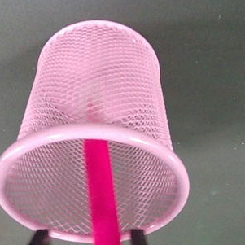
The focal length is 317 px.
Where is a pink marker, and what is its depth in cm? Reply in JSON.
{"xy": [107, 211], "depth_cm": 14.3}
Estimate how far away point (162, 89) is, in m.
0.221
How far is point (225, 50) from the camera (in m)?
0.199
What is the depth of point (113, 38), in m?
0.178
